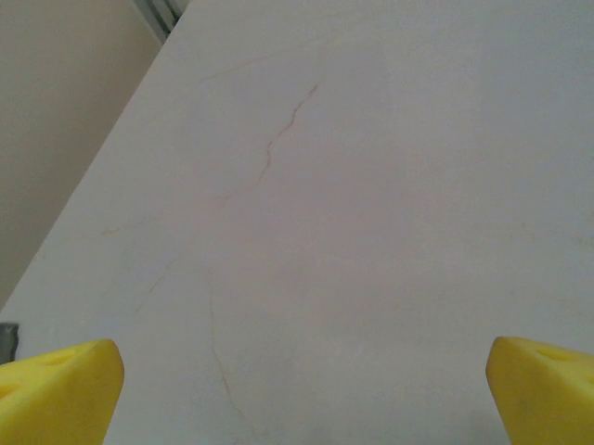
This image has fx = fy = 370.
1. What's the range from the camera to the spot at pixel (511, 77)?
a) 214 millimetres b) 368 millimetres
a)
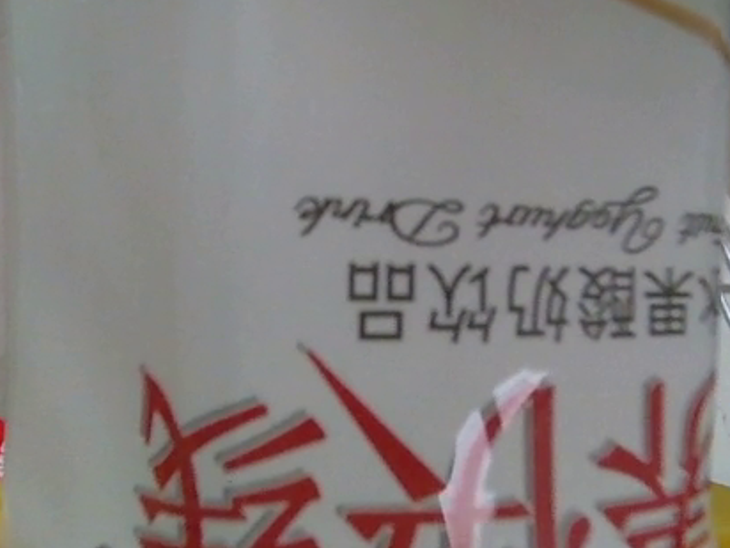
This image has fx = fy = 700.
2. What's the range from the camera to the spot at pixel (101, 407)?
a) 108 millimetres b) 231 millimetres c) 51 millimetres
c)
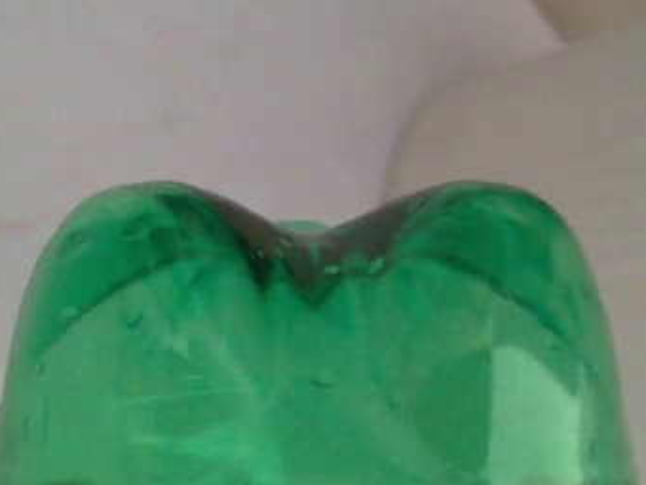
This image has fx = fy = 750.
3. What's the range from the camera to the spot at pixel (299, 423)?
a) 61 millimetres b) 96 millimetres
a)
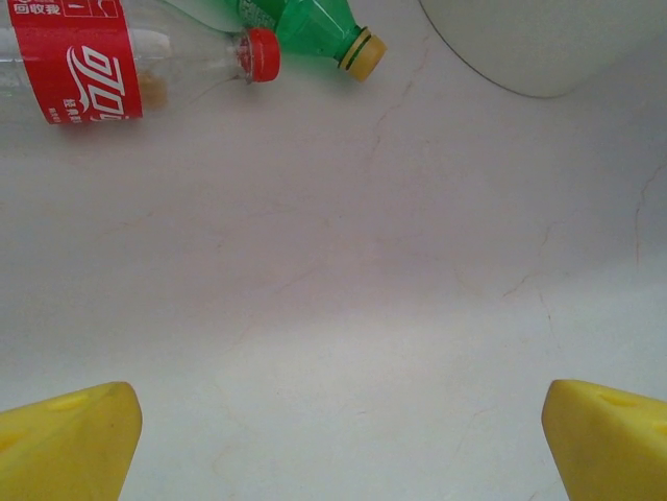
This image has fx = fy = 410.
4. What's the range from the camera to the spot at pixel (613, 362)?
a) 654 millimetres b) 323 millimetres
b)
